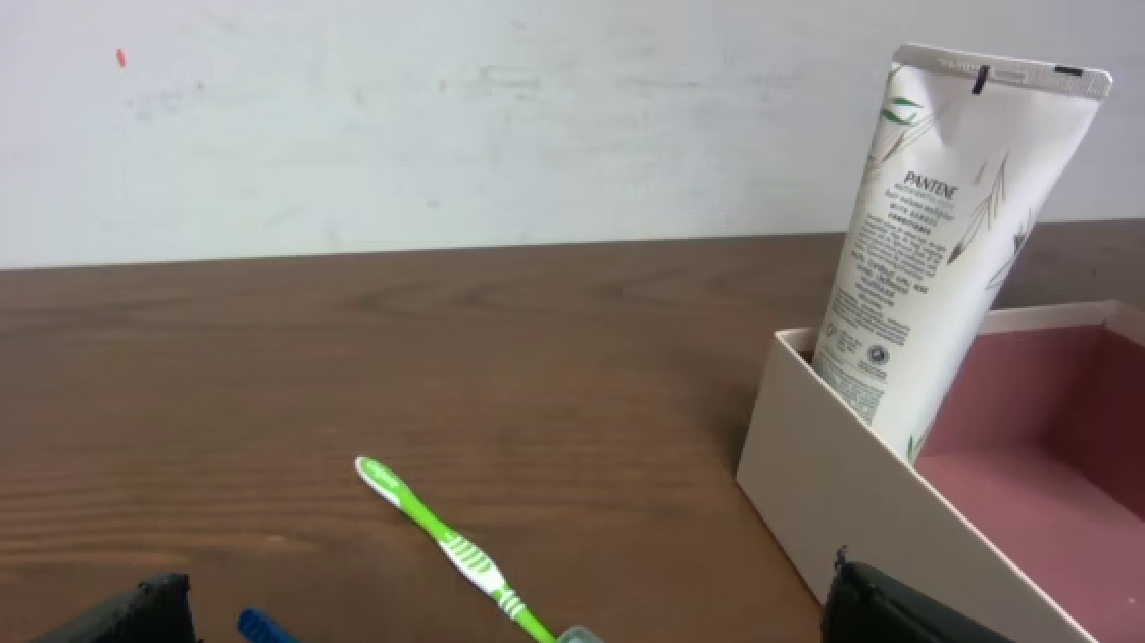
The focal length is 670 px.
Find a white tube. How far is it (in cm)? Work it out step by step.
Position in the image: (984, 119)
Edge pixels: (836, 388), (1008, 59)
Apparent size = √((1008 - 836)² + (388 - 59)²) = 371 px
Actual size ≈ 12.2 cm
Depth = focal length × actual size / apparent size = 670 × 12.2 / 371 = 22.0 cm
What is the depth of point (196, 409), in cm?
40.4
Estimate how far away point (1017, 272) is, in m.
0.573
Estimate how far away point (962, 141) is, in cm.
21.6
